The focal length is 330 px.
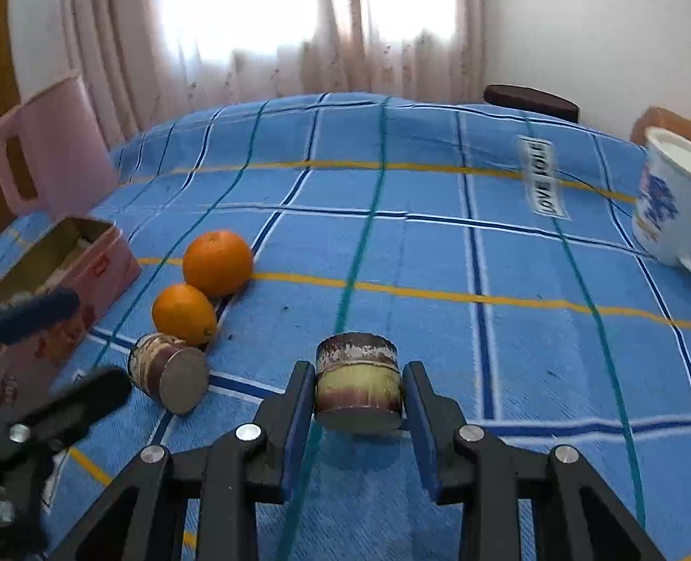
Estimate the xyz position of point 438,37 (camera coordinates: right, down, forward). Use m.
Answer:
(0.536, -1.448, 1.470)

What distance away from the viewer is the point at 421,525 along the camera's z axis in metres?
0.094

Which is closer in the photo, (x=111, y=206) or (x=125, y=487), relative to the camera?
(x=125, y=487)

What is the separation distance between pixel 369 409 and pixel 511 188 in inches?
9.70

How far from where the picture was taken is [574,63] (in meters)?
1.368

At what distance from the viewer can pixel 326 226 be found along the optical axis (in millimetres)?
241

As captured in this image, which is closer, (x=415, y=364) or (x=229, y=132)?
(x=415, y=364)

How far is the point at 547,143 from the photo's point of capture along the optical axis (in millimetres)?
252

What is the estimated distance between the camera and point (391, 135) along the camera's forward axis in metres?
0.298

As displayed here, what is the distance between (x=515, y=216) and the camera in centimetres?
23.2

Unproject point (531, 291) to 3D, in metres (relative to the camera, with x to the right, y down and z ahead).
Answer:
(0.111, 0.006, 0.172)

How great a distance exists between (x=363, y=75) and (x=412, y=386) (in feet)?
5.054

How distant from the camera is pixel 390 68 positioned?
54.34 inches

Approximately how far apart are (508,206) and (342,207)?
0.455 ft

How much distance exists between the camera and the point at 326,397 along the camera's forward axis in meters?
0.106

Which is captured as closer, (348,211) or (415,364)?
(415,364)

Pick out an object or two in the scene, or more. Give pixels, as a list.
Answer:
- pink pitcher (50,154)

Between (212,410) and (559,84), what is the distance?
249.1 centimetres
